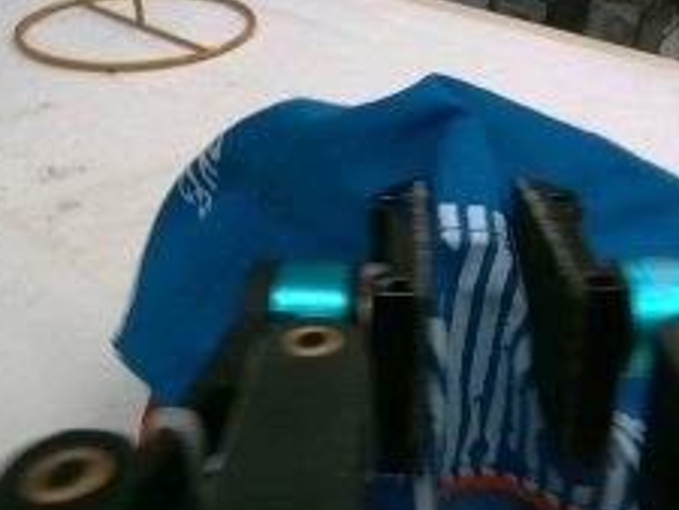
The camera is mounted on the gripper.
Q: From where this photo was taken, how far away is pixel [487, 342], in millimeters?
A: 95 mm
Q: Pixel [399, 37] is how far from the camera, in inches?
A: 18.3 in
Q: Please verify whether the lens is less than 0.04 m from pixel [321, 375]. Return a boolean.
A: false
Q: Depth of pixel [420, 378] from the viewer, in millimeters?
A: 79 mm
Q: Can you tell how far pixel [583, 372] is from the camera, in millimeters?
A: 77 mm
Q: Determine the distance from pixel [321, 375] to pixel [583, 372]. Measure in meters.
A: 0.034 m
